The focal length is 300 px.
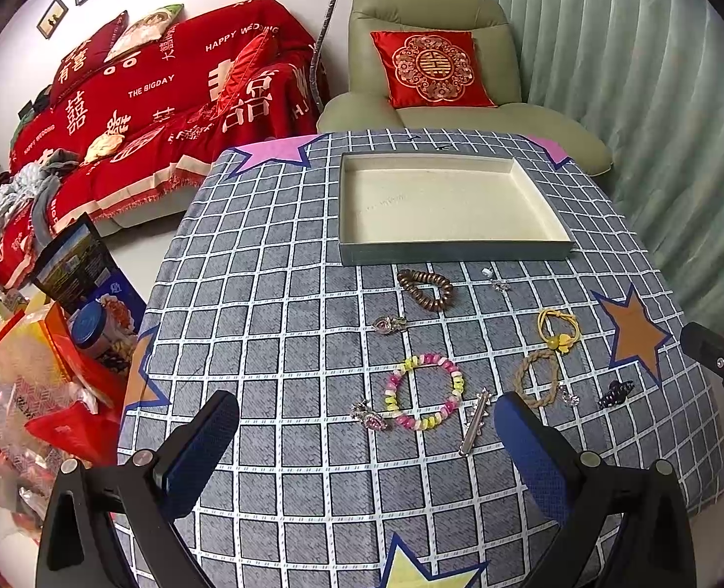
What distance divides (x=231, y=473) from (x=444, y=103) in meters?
1.18

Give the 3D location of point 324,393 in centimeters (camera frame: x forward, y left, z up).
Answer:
(25.3, 3.3, -8.6)

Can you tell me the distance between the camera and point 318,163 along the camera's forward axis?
48.3 centimetres

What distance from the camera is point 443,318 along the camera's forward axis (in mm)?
292

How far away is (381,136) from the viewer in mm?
544

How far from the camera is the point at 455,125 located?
2.693ft

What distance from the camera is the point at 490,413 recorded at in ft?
0.76

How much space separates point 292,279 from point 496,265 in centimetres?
23.4

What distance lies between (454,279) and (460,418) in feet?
0.50

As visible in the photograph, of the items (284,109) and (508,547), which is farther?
(284,109)

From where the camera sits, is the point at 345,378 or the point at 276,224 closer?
the point at 345,378

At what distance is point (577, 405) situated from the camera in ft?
0.74

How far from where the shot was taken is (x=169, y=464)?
0.200ft

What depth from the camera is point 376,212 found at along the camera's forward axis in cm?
38.7

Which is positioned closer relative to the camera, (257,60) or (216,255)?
(216,255)

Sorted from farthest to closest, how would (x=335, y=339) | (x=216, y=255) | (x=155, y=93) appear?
(x=155, y=93), (x=216, y=255), (x=335, y=339)

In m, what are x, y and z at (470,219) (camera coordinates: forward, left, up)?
(0.375, -0.143, 0.098)

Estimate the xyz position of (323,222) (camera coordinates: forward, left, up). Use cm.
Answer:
(38.6, 5.0, 9.3)

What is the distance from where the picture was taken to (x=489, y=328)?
28.2 centimetres

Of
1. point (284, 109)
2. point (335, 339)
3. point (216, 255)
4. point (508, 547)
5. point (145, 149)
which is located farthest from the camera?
point (145, 149)

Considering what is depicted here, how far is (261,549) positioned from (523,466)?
0.725 ft

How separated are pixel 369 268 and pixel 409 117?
79.2 cm

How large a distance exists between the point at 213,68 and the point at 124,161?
0.63 m
